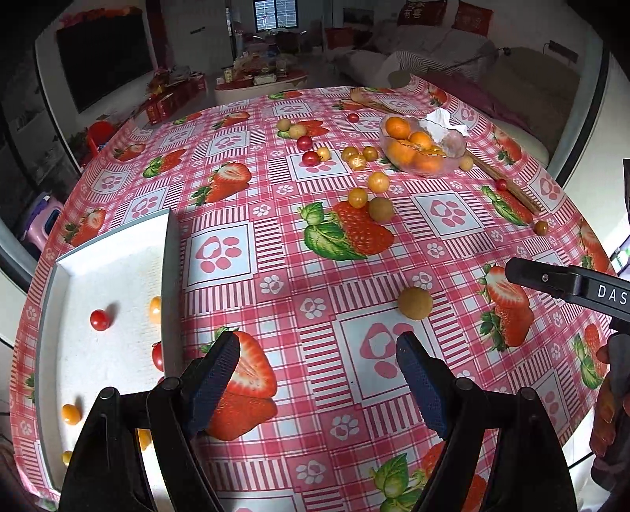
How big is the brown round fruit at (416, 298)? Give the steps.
Actual span ≈ 2.4 cm
Edge pixels: (408, 318), (422, 288)
Apparent span = √((422 - 408)² + (318 - 288)²) = 33 px
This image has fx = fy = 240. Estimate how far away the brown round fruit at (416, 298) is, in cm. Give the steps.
Depth = focal length · actual span / apparent span = 240 · 2.4 / 33 = 17.5 cm
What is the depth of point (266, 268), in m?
0.211
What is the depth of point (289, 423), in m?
0.141
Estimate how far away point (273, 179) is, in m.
0.283
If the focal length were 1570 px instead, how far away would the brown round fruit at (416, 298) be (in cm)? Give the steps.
Depth = focal length · actual span / apparent span = 1570 · 2.4 / 33 = 114.2 cm
